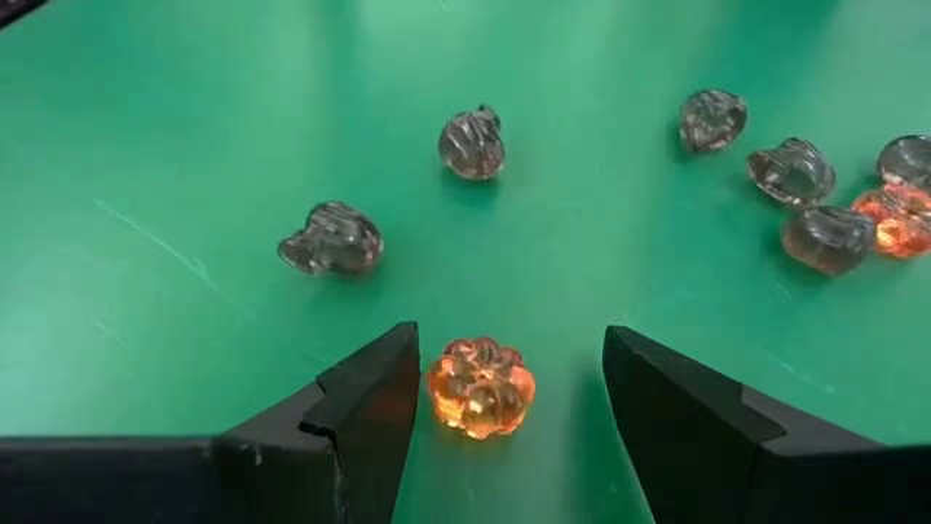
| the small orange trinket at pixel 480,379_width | 2.2 centimetres |
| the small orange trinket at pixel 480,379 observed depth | 9.8 centimetres |
